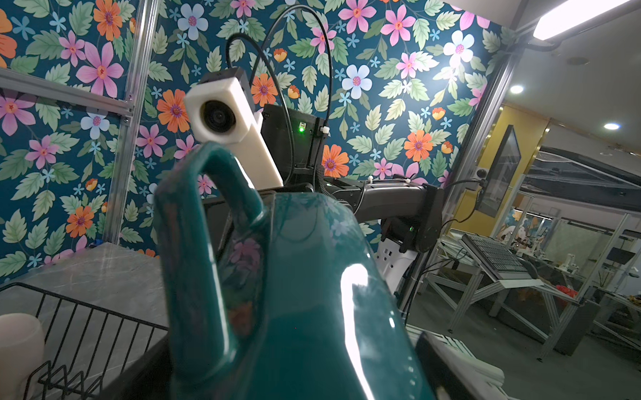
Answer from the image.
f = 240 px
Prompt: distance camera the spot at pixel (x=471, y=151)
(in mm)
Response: 772mm

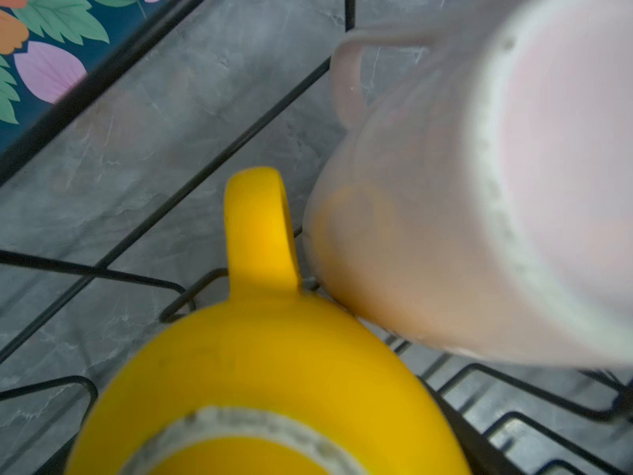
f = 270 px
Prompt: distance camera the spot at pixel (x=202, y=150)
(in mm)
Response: 177mm

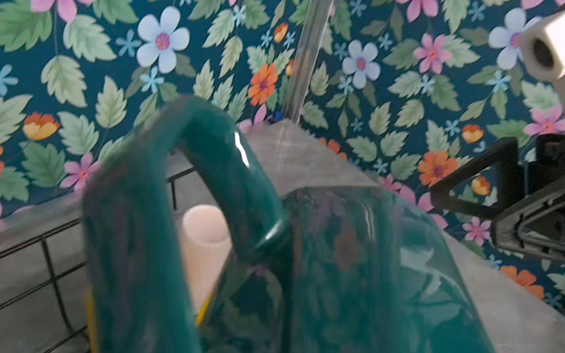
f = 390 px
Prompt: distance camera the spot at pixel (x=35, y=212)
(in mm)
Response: 579mm

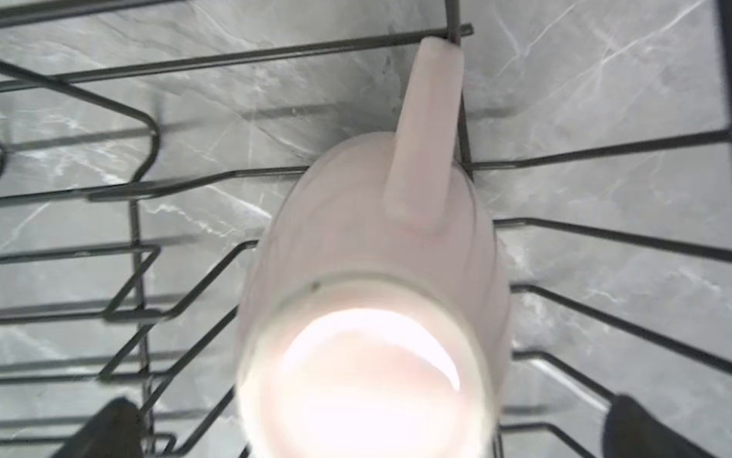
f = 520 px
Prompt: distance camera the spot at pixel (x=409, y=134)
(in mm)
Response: 125mm

